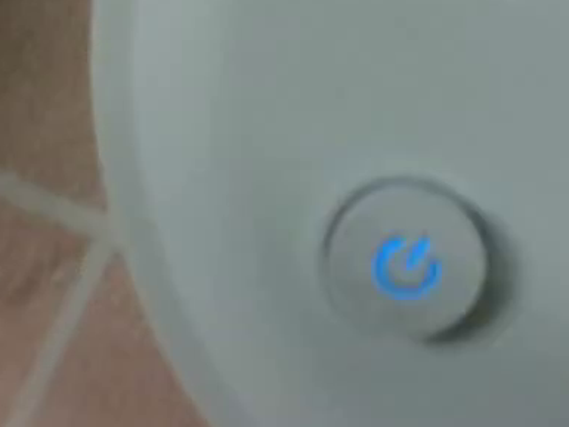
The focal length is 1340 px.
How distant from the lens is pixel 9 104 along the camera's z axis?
16.0 centimetres

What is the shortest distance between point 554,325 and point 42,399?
0.069 m

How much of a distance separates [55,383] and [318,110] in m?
0.060

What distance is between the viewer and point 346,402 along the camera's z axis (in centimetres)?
13.2

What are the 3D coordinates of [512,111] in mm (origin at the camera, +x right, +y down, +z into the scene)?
(21, -9, 122)

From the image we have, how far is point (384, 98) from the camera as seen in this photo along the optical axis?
0.405ft

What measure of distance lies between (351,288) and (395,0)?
2.7 centimetres

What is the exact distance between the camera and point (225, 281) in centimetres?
13.1

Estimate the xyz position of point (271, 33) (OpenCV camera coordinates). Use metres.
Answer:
(-0.001, -0.017, 0.124)

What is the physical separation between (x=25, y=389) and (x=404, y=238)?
0.207 feet

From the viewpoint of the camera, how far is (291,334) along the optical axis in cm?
13.1

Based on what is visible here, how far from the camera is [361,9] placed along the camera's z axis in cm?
12.2

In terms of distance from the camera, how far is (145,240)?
132 mm

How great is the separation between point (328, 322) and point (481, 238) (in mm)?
17

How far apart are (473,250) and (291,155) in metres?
0.019

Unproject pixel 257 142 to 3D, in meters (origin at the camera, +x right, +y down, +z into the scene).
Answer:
(-0.003, -0.007, 0.126)

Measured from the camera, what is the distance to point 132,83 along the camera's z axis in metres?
0.128

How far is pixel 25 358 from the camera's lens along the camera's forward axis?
0.166 metres
